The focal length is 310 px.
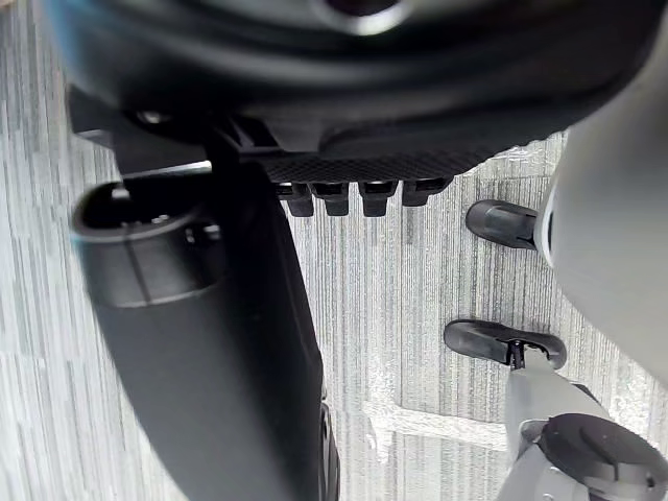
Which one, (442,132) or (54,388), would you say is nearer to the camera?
(442,132)

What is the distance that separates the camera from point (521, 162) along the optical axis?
52.1 centimetres

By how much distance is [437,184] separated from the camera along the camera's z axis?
11.3 cm

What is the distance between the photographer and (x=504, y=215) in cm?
50.7

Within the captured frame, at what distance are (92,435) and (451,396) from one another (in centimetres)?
101.1

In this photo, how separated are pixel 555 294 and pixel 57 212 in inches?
46.99

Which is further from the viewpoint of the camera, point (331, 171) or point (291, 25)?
point (331, 171)

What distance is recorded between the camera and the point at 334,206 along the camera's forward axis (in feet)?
0.435

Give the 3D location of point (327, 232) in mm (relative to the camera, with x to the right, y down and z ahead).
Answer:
(-28, -45, 635)

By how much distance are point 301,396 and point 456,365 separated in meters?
0.587

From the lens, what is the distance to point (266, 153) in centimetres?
5.9

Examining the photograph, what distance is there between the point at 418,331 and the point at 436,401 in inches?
5.41

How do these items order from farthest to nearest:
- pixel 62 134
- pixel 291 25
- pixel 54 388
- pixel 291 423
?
pixel 54 388 → pixel 62 134 → pixel 291 423 → pixel 291 25

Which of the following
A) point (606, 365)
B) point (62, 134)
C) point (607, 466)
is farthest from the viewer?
point (62, 134)

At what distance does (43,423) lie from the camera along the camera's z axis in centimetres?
98.6

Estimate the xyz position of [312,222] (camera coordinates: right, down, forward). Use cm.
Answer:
(-5.8, -6.4, 64.1)

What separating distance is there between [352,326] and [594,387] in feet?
1.398

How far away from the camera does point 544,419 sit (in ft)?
0.985

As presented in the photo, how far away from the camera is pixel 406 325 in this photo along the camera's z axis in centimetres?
60.1

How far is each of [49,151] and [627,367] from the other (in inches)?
54.54

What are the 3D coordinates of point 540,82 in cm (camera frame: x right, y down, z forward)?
(2.7, -2.4, 4.3)

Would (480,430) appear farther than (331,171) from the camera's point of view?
Yes

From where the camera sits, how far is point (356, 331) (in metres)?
0.632
